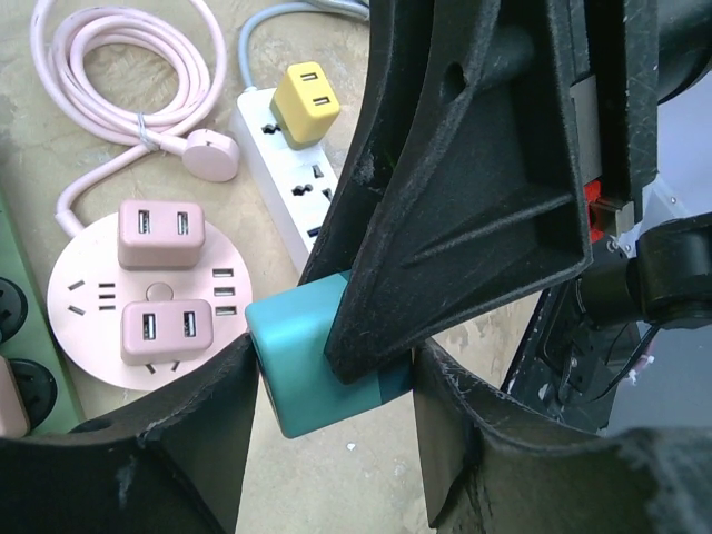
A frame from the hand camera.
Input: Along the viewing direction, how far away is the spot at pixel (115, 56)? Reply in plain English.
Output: Estimated at 30.0 centimeters.
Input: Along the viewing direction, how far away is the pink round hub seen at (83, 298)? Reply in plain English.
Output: Estimated at 23.0 centimeters.
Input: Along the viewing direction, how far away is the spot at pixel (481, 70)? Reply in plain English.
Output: Estimated at 9.1 centimeters.
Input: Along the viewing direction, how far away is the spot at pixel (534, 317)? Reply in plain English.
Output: Estimated at 43.1 centimeters.
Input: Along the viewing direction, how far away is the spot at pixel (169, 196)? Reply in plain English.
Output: Estimated at 29.4 centimeters.
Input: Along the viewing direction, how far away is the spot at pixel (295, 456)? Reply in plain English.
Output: Estimated at 29.0 centimeters.
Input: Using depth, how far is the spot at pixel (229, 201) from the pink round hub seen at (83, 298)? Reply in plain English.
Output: It's about 11.8 centimeters.
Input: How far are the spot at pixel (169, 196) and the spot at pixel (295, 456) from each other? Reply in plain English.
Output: My estimate is 19.6 centimeters.
